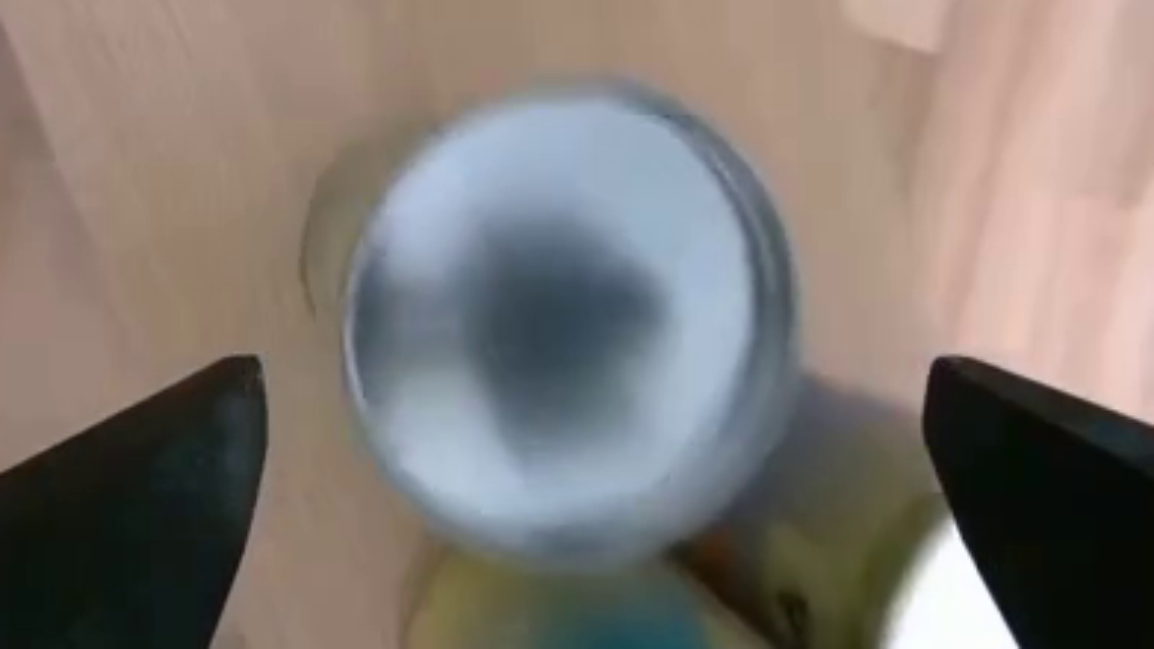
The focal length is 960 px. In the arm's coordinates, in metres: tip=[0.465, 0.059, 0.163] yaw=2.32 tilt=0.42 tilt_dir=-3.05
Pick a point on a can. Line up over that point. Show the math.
Can: at (565, 299)
Going straight down, the gripper lands at: (562, 362)
Error right in the image ≈ 0.000 m
Error up in the image ≈ 0.009 m
Image right, in the arm's axes = (cos(yaw), sin(yaw)) = (cos(2.32), sin(2.32)) = (-0.681, 0.732)
Image up, in the arm's axes = (-sin(yaw), cos(yaw)) = (-0.732, -0.681)
Move = error right × image right + error up × image up = 0.000 × (-0.681, 0.732) + 0.009 × (-0.732, -0.681) = (-0.007, -0.006) m
Target = tip + move = (0.465, 0.059) + (-0.007, -0.006) = (0.458, 0.053) m
Distance to move = √((-0.007)² + (-0.006)²) = 0.009 m
Lined up to begin with (within 0.02 m)? 0.009 < 0.02, so yes
